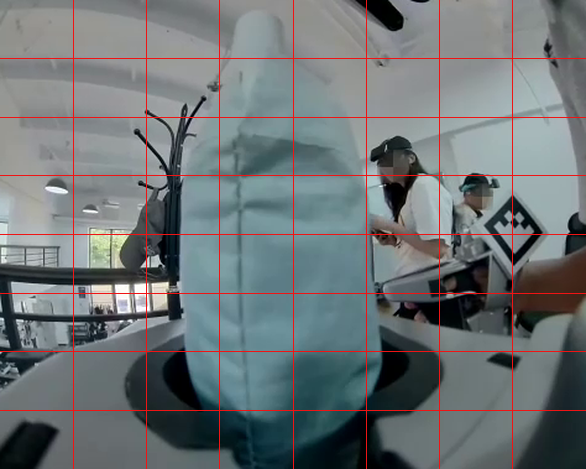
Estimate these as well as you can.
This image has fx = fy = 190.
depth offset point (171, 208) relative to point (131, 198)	-4.10 m.
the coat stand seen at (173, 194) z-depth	0.62 m.
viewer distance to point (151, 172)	4.32 m.
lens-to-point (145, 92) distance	2.19 m.
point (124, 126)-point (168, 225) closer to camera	Point (168, 225).
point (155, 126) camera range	3.07 m.
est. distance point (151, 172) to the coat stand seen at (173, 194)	5.38 m.
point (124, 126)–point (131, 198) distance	2.72 m.
